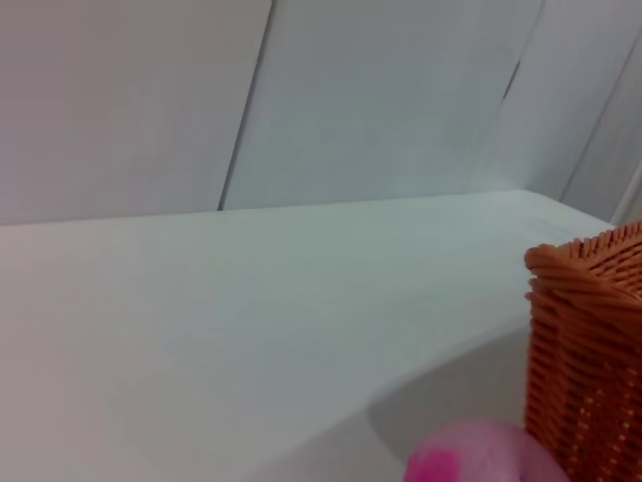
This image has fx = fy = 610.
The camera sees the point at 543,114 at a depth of 79.5 cm.
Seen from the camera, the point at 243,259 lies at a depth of 40.2 cm.
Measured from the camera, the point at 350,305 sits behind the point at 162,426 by 14.3 cm.
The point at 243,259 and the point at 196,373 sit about 13.0 cm from each other.
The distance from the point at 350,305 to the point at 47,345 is 18.3 cm.
